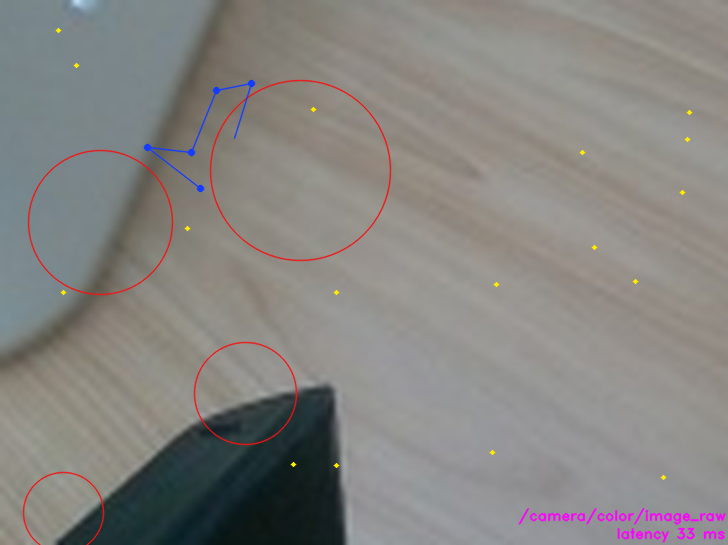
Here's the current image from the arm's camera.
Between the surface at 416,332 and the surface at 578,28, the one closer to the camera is the surface at 416,332.
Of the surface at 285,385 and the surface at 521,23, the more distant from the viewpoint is the surface at 521,23.
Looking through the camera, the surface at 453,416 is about 0.24m away.
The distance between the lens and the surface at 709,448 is 0.22m.
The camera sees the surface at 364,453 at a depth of 0.24m.
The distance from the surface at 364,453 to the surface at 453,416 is 0.02m.
